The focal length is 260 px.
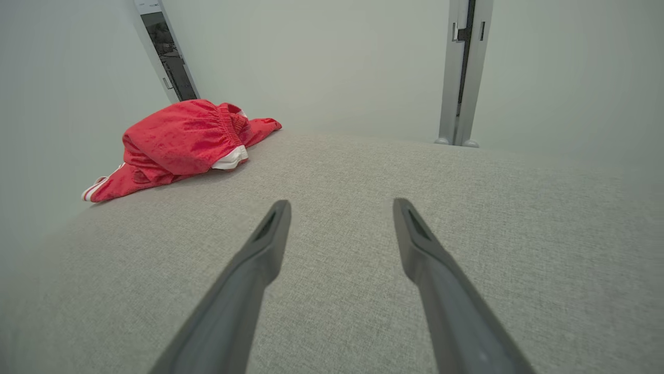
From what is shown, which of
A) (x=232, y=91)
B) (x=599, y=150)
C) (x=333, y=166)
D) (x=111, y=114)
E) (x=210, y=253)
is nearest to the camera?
(x=210, y=253)

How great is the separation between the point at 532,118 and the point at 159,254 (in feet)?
2.359

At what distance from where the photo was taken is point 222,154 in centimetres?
36.9

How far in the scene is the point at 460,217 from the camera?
0.245 meters

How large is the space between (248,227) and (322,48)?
602mm

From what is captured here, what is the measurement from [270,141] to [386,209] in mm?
301

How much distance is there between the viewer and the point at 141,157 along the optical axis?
14.84 inches

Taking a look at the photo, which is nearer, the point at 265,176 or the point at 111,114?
the point at 265,176

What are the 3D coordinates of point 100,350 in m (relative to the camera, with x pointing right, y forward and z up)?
(-0.197, 0.206, -0.141)

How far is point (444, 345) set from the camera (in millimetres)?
62

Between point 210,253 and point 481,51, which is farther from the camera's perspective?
point 481,51

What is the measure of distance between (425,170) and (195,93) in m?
1.092

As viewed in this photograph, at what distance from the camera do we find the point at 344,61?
692 mm

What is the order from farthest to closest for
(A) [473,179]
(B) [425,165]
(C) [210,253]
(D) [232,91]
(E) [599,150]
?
(D) [232,91] > (E) [599,150] > (B) [425,165] > (A) [473,179] > (C) [210,253]

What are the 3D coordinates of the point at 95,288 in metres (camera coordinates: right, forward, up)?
(-0.249, 0.258, -0.108)

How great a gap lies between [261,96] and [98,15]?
47.1 cm

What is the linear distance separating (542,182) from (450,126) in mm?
407

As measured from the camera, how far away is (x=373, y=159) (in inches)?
14.44

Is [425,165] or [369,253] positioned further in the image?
[425,165]

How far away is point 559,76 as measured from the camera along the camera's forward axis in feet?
1.599

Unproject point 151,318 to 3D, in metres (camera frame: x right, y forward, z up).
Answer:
(-0.158, 0.218, -0.116)

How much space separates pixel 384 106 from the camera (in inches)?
27.78

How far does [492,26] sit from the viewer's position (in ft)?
1.649
